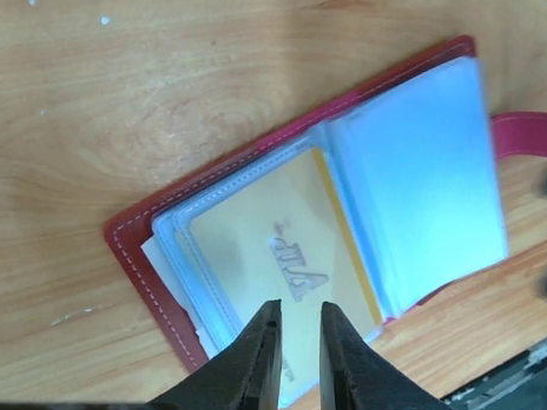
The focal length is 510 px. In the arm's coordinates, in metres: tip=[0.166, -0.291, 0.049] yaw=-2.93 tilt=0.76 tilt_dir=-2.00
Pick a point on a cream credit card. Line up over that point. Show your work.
Cream credit card: pixel (271, 236)
Spot straight below the gripper: (246, 273)
Error right in the image ≈ 0.010 m
Error up in the image ≈ 0.012 m
Image right, in the arm's axes = (cos(yaw), sin(yaw)) = (cos(-2.93), sin(-2.93)) = (-0.978, -0.210)
Image up, in the arm's axes = (-sin(yaw), cos(yaw)) = (0.210, -0.978)
Move = error right * image right + error up * image up = 0.010 * (-0.978, -0.210) + 0.012 * (0.210, -0.978) = (-0.007, -0.014) m
Target = tip + move = (0.166, -0.291) + (-0.007, -0.014) = (0.159, -0.305) m
Length of the move = sqrt((-0.007)^2 + (-0.014)^2) = 0.016 m
Lined up already (within 0.02 m)? 0.016 < 0.02, so yes
